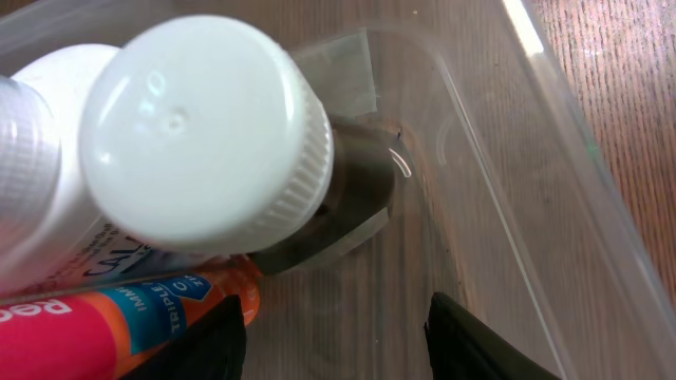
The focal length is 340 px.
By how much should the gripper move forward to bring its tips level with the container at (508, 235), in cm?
Approximately 4.8 cm
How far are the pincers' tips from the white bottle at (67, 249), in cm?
Approximately 6.5 cm
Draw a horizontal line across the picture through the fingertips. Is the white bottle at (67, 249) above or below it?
Above
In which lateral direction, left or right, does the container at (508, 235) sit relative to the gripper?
Right
